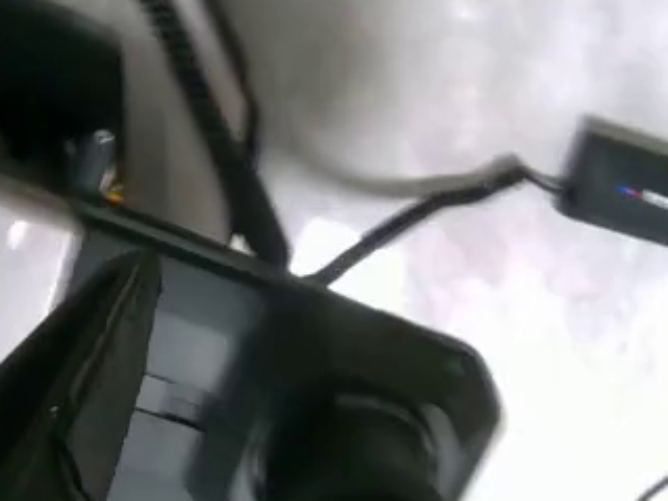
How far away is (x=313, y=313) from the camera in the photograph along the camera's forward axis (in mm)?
341

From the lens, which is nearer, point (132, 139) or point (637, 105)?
point (132, 139)

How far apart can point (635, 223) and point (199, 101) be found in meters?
0.53

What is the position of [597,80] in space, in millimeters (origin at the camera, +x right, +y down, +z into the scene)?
(308, -198, 790)

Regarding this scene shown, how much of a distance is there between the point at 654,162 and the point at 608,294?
0.18 meters

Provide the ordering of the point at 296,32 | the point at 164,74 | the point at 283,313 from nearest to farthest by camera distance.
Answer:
the point at 283,313
the point at 164,74
the point at 296,32

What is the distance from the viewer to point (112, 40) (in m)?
0.52

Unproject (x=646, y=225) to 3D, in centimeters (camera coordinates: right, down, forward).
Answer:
(36.7, -3.0, 78.6)

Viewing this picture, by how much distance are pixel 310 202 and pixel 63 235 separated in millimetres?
504

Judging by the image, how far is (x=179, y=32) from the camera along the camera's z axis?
1.683ft

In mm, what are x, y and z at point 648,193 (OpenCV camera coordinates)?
(364, -66, 776)

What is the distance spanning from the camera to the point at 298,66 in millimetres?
774

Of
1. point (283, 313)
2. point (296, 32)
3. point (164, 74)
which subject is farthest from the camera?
point (296, 32)

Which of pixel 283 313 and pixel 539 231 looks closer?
pixel 283 313

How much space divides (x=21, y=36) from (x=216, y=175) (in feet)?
0.55

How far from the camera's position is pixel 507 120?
31.42 inches

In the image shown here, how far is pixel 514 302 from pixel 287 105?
1.206 feet

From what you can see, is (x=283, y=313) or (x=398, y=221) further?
(x=398, y=221)

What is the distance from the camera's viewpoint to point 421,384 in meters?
0.34

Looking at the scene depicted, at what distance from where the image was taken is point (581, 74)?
787 mm

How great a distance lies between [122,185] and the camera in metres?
0.55

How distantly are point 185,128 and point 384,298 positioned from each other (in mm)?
376

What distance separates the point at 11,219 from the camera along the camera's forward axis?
0.32 meters
